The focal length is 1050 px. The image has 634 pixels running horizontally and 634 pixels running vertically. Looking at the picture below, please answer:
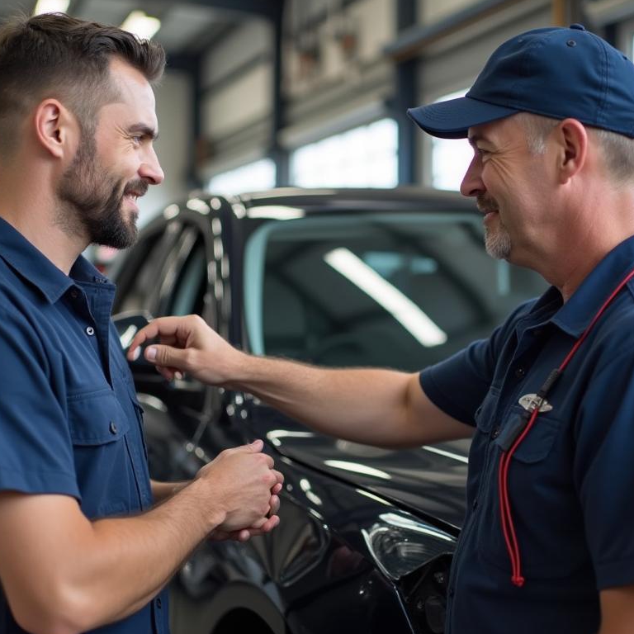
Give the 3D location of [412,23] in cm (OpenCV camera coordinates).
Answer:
(105, -322, 1154)

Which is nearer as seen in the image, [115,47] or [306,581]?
[115,47]

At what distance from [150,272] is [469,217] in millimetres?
1087

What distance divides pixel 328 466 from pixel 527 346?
0.74 metres

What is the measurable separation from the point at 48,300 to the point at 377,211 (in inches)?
69.0

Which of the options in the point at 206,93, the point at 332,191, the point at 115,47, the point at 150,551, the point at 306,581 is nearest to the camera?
the point at 150,551

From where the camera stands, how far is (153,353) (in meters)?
2.13

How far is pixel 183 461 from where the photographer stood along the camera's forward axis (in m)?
2.62

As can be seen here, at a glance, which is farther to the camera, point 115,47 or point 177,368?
point 177,368

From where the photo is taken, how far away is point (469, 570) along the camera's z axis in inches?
56.4

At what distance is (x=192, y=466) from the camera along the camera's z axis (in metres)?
2.55

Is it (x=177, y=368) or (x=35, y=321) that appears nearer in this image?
(x=35, y=321)

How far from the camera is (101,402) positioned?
1483mm

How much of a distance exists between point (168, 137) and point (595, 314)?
1915 centimetres

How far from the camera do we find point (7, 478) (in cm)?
123

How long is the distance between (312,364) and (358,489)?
0.81m

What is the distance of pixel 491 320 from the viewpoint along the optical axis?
9.63ft

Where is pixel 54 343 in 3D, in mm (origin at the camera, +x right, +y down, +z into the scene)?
(-356, 36, 1419)

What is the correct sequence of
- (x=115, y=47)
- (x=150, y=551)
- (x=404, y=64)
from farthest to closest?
(x=404, y=64)
(x=115, y=47)
(x=150, y=551)

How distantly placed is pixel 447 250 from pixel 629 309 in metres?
1.80

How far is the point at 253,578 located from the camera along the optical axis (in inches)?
82.0

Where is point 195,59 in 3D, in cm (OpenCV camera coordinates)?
(-233, -493, 2008)

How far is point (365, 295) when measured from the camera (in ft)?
9.76
